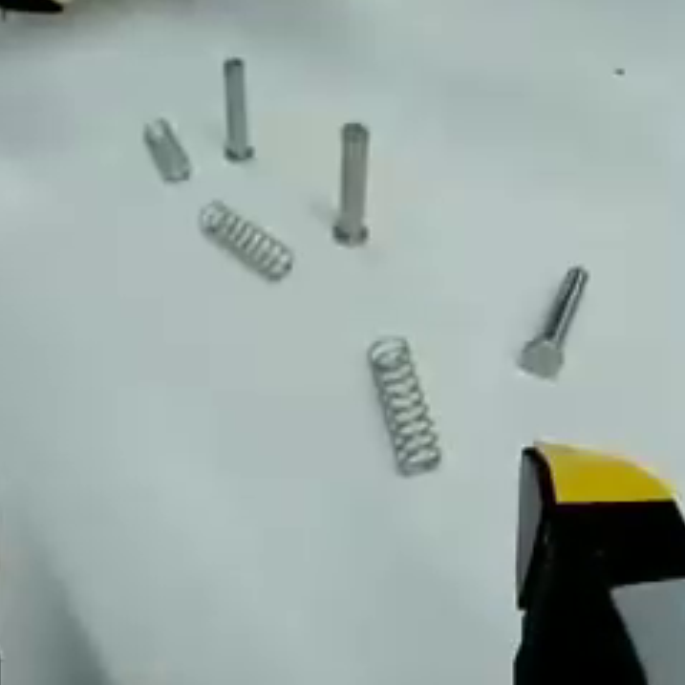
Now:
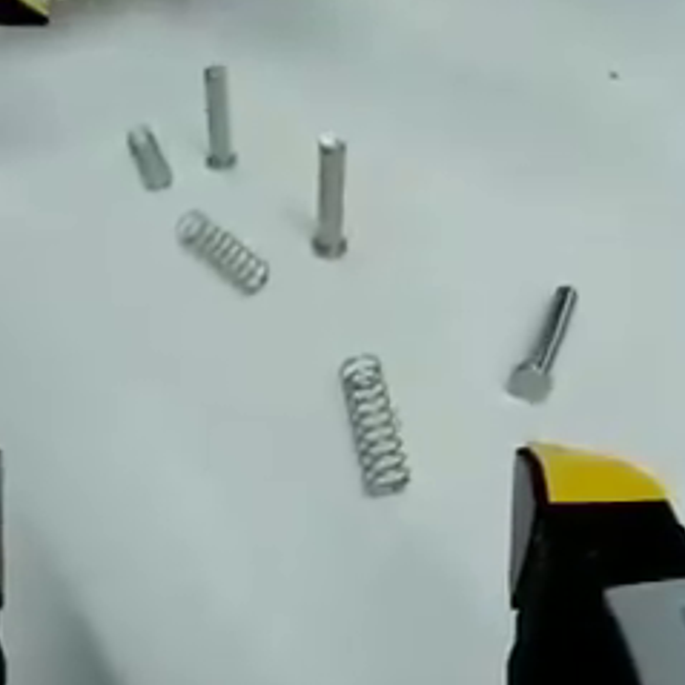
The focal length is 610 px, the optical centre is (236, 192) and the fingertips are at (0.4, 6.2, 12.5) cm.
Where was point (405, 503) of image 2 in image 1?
[430, 485]
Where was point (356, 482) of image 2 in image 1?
[386, 461]
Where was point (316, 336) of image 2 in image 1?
[339, 322]
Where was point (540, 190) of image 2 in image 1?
[548, 180]
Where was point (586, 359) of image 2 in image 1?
[596, 343]
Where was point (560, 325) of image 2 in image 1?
[571, 301]
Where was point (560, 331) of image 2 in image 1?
[571, 307]
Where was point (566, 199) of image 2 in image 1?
[573, 188]
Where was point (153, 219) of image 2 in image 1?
[172, 209]
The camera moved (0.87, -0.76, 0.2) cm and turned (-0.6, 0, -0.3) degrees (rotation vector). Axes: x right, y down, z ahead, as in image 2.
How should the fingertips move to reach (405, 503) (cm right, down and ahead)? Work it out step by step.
Same point in image 1: (430, 485)
Lens distortion: too large to triangulate
Estimated depth ≈ 17.5 cm
Right of the camera ≈ 5.5 cm
Down from the camera ≈ 10.2 cm
Offset = (right, down, depth) - fingertips = (5.5, 10.2, 17.5) - (0.4, 6.2, 12.5) = (5.1, 4.0, 5.0) cm
Would the fingertips close on that exact spot? no
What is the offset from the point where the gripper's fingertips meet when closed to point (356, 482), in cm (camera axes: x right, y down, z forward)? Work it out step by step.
Same point in image 1: (386, 461)
Lens distortion: large, but it has little effect on this depth
Without the rotation = (386, 461) rotated by (0.6, 0, 0.3) degrees = (384, 454)
Shift in x = 384 - 356 = 28 px
Pixels from centre = 384 - 236 = 148 px
Depth = (focal length × move right - pixels from centre × move ahead) / shift = (610 × 0.87 - 148 × 0.2) / 28 = (530.7 - 29.6) / 28 = 501.1 / 28 = 17.9 cm
Right of the camera ≈ 3.9 cm
Down from the camera ≈ 9.4 cm
Offset = (right, down, depth) - fingertips = (3.9, 9.4, 17.9) - (0.4, 6.2, 12.5) = (3.5, 3.2, 5.4) cm
Would the fingertips close on that exact spot? no
